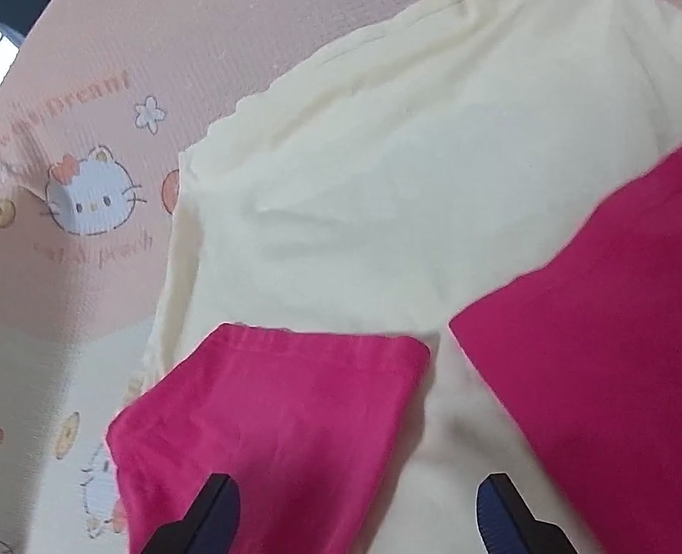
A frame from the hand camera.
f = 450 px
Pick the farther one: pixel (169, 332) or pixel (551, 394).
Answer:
pixel (169, 332)
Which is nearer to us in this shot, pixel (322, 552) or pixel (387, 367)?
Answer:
pixel (322, 552)
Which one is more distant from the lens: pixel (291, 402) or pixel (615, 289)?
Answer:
pixel (291, 402)
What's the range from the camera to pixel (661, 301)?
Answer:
15.4 cm
